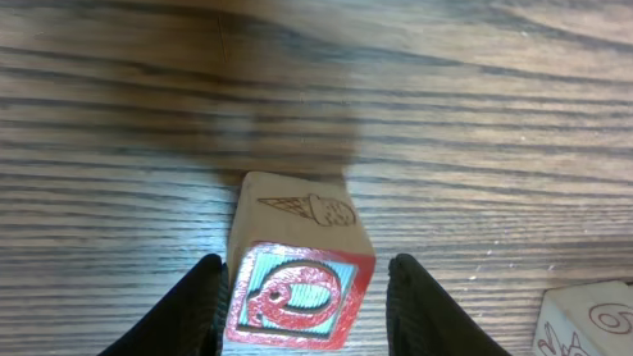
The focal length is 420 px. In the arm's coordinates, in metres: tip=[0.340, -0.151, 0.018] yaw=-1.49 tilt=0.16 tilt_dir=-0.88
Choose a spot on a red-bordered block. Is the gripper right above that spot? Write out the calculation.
Red-bordered block: pixel (301, 284)
Going straight down, the gripper lands at: (297, 277)
Offset right in the picture: about 0.000 m
Offset up in the picture: about 0.003 m
Picture right, in the arm's axes = (cos(yaw), sin(yaw)) = (cos(-1.49), sin(-1.49)) = (0.081, -0.997)
Picture up, in the arm's axes = (-sin(yaw), cos(yaw)) = (0.997, 0.081)
Move = offset right * picture right + offset up * picture up = 0.000 * (0.081, -0.997) + 0.003 * (0.997, 0.081) = (0.003, 0.000) m
New position = tip + move = (0.340, -0.151) + (0.003, 0.000) = (0.343, -0.151) m
Length of the move = sqrt(0.003^2 + 0.000^2) = 0.003 m
Lined up (within 0.02 m)? 0.003 < 0.02, so yes
